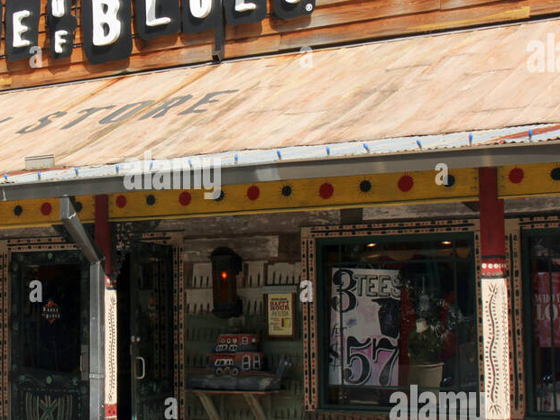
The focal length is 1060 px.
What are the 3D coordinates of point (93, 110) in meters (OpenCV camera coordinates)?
(-1.89, -1.01, 10.63)

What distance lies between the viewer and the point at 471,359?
995 cm

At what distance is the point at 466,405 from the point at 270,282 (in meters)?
2.29

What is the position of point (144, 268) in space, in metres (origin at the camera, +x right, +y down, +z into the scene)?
(-1.40, 0.60, 10.93)

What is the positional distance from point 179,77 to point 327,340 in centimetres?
308

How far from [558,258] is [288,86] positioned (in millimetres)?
2828

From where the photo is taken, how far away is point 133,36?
1161 cm

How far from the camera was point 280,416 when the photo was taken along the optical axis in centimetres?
1073

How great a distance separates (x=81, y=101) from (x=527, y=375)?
5.24 metres

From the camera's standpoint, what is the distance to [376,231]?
10.4 meters

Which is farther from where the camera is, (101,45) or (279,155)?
(101,45)

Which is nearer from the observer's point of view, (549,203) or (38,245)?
(549,203)

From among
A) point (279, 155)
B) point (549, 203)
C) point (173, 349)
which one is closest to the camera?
point (279, 155)

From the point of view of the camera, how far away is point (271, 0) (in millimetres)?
10827

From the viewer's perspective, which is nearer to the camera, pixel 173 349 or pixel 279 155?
pixel 279 155

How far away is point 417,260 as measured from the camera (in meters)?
10.3

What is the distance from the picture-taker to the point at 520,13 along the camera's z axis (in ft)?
31.7

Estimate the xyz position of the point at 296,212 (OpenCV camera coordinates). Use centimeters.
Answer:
(16, 2, 1051)

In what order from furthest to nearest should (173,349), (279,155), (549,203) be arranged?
(173,349) > (549,203) > (279,155)

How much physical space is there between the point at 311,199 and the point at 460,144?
208 centimetres

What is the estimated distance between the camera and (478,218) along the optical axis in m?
10.0

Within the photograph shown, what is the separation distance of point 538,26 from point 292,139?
2.69m

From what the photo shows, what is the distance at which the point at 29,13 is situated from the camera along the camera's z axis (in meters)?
12.3
